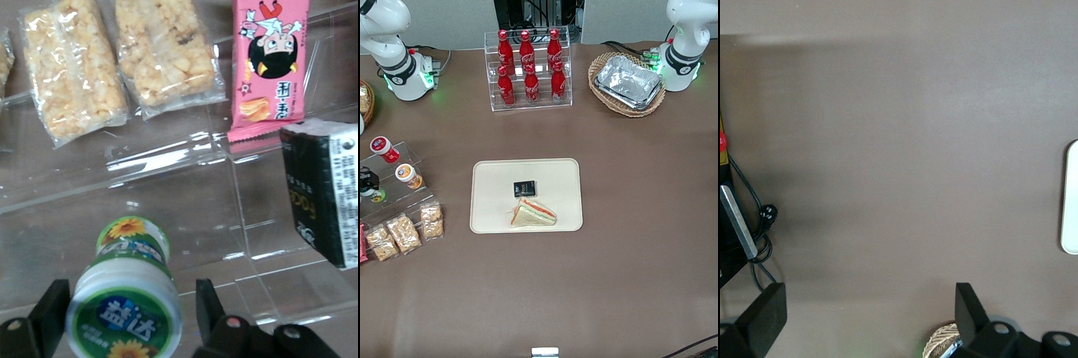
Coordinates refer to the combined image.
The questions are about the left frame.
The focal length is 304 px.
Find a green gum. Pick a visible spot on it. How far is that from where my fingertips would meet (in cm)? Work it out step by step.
Where the fingertips would meet: pixel (135, 288), depth ≈ 15.5 cm
Green gum: pixel (127, 306), depth ≈ 13.4 cm
Forward = object depth − fingertip depth = 13.4 − 15.5 = -2.1 cm
Right of the fingertips ≈ -0.2 cm
Down from the fingertips ≈ 0.1 cm
Straight-line distance = √(forward² + right² + down²) = √((-2.1)² + (-0.2)² + 0.1²) = 2.1 cm
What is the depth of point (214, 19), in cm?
26.0
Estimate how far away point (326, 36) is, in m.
0.261
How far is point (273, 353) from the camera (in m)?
0.095
